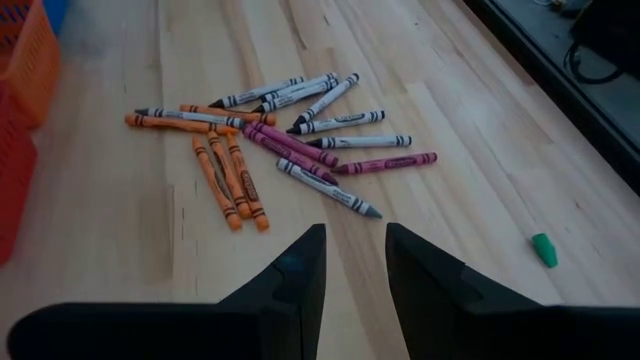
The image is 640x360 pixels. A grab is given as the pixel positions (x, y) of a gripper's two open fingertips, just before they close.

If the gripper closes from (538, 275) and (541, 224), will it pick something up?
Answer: No

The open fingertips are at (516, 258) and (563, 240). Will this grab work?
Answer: Yes

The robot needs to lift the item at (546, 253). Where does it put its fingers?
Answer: [[527, 260], [556, 244]]

